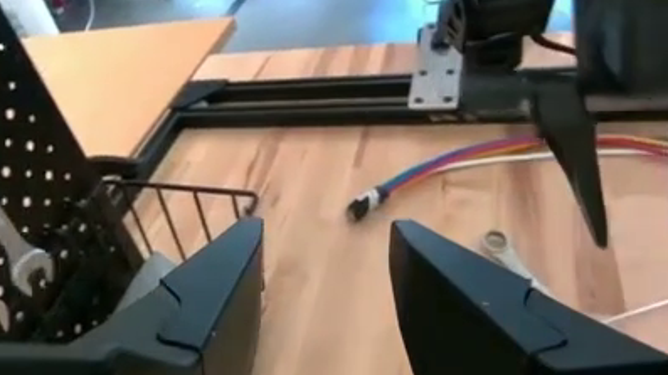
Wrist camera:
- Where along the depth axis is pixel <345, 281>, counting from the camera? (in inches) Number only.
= 17.9
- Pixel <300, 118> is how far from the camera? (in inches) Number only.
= 24.6
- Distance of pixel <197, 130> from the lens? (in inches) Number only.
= 26.1
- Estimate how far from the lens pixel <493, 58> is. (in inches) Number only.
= 20.7
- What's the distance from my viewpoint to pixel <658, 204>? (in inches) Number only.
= 18.2
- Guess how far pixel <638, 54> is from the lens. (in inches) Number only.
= 10.8
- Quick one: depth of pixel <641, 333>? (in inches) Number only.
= 15.2
